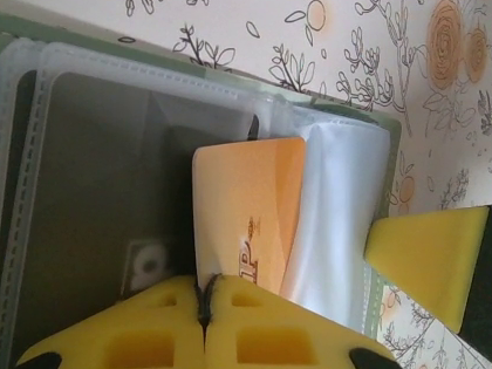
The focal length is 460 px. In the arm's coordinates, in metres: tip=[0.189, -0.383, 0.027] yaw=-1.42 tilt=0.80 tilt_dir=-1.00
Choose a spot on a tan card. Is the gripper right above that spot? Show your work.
Tan card: at (246, 182)
Going straight down, the gripper lands at: (170, 282)
Offset right in the image ≈ 0.018 m
Offset up in the image ≈ 0.020 m
Image right, in the arm's axes = (cos(yaw), sin(yaw)) = (cos(-1.42), sin(-1.42)) = (0.150, -0.989)
Image up, in the arm's axes = (-sin(yaw), cos(yaw)) = (0.989, 0.150)
Move = offset right * image right + offset up * image up = 0.018 * (0.150, -0.989) + 0.020 * (0.989, 0.150) = (0.022, -0.015) m
New position = tip + move = (0.189, -0.383) + (0.022, -0.015) = (0.211, -0.398) m
Length of the move = sqrt(0.022^2 + (-0.015)^2) = 0.027 m
Lined up (within 0.02 m)? 0.027 >= 0.02, so no
